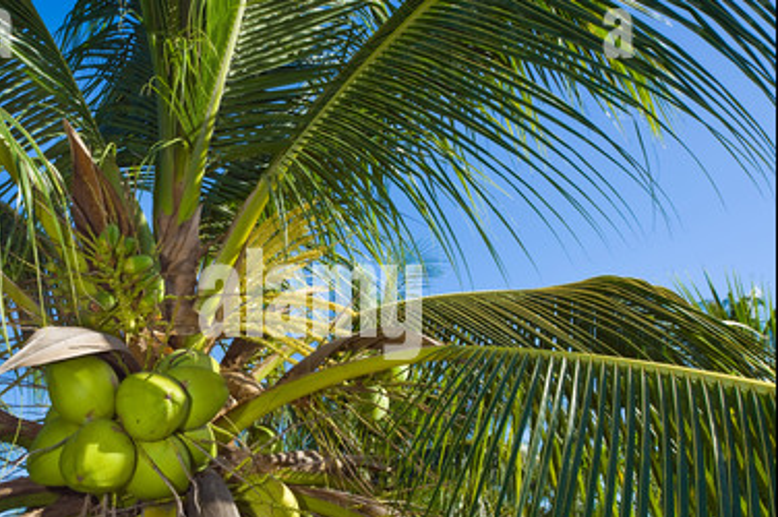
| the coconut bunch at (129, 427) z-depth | 3.62 m |
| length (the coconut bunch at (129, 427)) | 0.59 m |
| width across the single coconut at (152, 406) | 0.20 m |
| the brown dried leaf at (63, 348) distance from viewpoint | 3.47 m |
